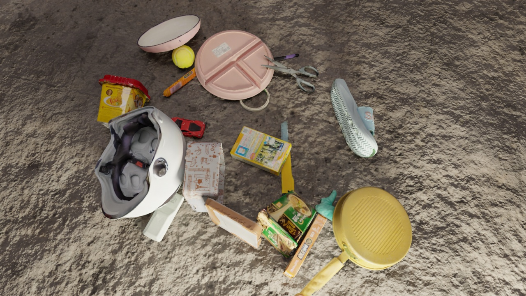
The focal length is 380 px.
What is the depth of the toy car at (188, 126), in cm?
101.6
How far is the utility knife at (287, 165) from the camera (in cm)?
99.7
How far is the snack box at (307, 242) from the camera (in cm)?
88.4
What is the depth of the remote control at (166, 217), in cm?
92.9
